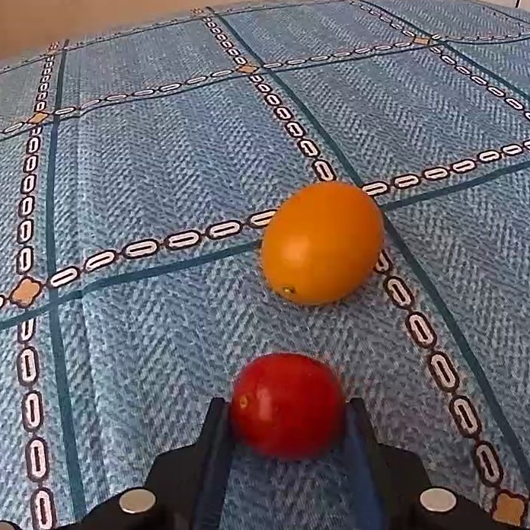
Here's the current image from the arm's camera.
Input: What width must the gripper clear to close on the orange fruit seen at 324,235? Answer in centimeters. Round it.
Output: 3 cm
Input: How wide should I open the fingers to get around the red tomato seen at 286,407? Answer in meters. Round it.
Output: 0.03 m
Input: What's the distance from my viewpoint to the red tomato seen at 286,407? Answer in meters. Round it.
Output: The red tomato seen at 286,407 sits about 0.11 m away.
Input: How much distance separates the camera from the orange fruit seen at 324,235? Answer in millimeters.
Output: I'd estimate 134 mm.
